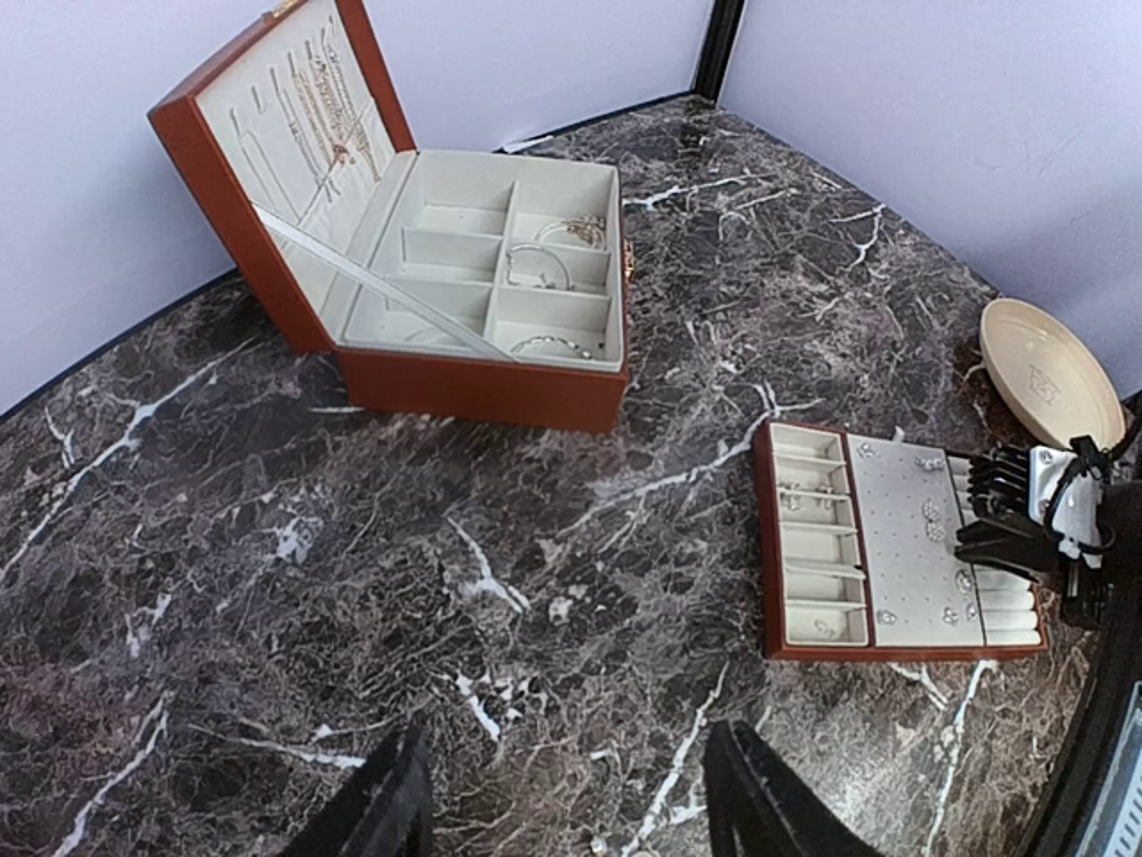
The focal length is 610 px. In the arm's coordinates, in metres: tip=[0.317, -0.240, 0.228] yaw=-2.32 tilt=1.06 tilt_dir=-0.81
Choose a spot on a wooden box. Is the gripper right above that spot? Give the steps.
Wooden box: pixel (343, 263)
Spot straight below the gripper: (518, 799)
Offset right in the image: about -0.101 m
Offset up in the image: about 0.229 m
Image right, in the arm's axes = (cos(yaw), sin(yaw)) = (cos(-2.32), sin(-2.32)) = (-0.681, -0.732)
Image up, in the arm's axes = (-sin(yaw), cos(yaw)) = (0.732, -0.681)
Move = offset right * image right + offset up * image up = -0.101 * (-0.681, -0.732) + 0.229 * (0.732, -0.681) = (0.236, -0.082) m
Target = tip + move = (0.317, -0.240) + (0.236, -0.082) = (0.553, -0.322) m
Distance to move = sqrt(0.236^2 + (-0.082)^2) = 0.250 m
Lined up (within 0.02 m)? 0.250 >= 0.02, so no
